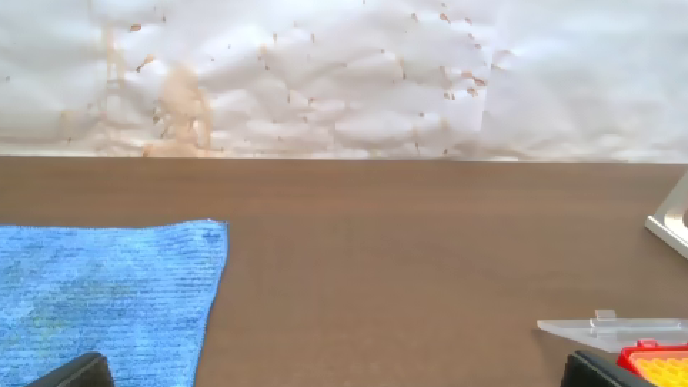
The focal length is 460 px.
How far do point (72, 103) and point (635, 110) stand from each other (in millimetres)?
740

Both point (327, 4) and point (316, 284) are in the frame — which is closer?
point (316, 284)

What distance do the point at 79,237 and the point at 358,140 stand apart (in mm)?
351

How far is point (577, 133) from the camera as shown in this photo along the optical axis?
0.657 metres

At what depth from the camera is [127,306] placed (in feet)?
1.107

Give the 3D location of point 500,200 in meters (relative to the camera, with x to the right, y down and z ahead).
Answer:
(0.181, 0.009, 0.546)

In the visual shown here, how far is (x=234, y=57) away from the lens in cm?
55.6

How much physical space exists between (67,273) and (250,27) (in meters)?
0.336

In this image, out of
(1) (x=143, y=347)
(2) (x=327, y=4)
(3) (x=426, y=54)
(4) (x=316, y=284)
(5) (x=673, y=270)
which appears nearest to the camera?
(1) (x=143, y=347)

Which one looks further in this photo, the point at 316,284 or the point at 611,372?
the point at 316,284

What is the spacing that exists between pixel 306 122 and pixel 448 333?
343 millimetres

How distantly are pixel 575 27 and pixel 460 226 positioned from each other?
31.3cm

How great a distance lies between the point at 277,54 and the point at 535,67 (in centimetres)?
33.0

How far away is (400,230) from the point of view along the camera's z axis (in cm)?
47.1

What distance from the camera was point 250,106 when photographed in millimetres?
582

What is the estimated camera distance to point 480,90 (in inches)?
23.97

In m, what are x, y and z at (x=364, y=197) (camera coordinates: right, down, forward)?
(0.023, 0.005, 0.530)

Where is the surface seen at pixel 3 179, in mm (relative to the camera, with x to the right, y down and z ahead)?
(-386, -16, 507)

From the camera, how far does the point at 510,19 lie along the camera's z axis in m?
0.578

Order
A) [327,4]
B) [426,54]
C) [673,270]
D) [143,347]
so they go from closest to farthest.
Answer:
[143,347], [673,270], [327,4], [426,54]

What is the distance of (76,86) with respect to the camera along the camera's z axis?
54.4 centimetres

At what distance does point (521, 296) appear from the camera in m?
0.393

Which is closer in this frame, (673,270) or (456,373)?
(456,373)
